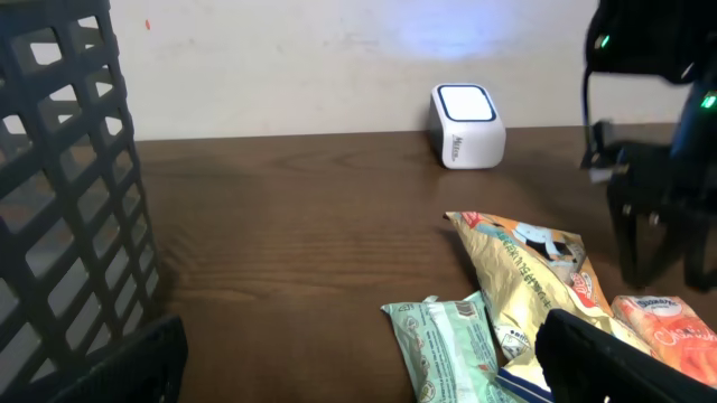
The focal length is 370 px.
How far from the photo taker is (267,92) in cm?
55.4

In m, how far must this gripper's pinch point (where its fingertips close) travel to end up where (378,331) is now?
0.199

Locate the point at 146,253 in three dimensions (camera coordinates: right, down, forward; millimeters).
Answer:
(-145, 34, 243)

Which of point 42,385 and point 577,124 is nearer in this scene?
point 42,385

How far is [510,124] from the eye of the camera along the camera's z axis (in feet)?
2.101

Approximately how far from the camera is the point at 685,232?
0.769ft

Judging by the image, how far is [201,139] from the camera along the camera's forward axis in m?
0.565

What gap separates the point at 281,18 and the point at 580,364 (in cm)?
54.1

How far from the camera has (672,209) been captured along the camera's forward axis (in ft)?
0.754

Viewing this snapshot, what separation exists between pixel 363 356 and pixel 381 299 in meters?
0.057

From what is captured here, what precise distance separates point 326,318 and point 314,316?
0.010 metres

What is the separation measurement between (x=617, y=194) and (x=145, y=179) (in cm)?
50.3

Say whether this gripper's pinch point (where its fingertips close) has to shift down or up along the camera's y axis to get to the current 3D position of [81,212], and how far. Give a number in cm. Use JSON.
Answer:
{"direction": "up", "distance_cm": 2.9}

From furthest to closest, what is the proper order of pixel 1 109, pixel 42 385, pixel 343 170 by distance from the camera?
1. pixel 343 170
2. pixel 1 109
3. pixel 42 385

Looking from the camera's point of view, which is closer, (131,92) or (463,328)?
(463,328)

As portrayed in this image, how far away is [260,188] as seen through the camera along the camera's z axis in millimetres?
450

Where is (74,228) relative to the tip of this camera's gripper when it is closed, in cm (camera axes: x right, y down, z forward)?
(-12.8, -2.2, 6.6)

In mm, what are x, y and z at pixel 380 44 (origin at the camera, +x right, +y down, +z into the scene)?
(28, -233, 535)

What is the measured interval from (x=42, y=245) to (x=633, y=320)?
35.1cm

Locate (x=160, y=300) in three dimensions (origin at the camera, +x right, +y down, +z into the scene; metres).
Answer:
(-0.166, 0.081, 0.299)

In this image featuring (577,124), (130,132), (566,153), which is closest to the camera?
(130,132)

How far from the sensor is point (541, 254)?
303 mm

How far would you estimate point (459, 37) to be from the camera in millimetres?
546

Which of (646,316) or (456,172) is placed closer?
(646,316)

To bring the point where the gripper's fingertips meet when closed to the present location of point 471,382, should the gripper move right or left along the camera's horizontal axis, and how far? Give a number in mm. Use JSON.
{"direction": "right", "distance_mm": 65}

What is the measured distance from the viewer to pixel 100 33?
18.3 cm

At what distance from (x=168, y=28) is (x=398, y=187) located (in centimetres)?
38.3
